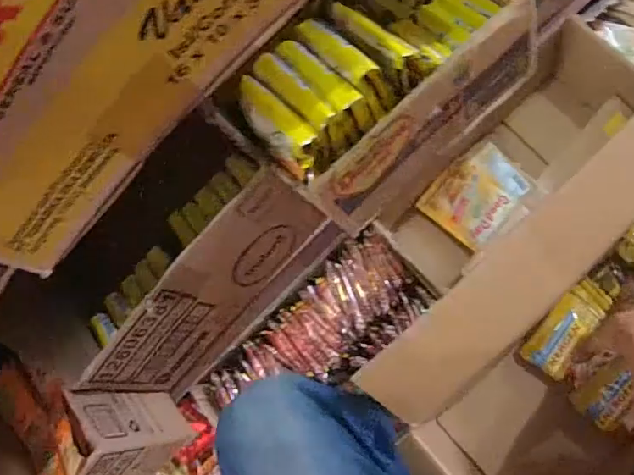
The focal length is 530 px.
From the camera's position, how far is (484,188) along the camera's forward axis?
0.692m

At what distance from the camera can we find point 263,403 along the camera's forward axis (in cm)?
49.0

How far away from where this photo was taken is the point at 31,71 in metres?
0.171

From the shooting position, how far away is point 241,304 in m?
0.594

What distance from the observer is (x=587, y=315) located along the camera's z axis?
1.886ft

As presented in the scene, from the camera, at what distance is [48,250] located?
0.255 m

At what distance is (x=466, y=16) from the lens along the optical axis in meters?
0.496

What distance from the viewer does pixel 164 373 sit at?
578 mm

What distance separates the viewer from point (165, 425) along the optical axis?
553 millimetres
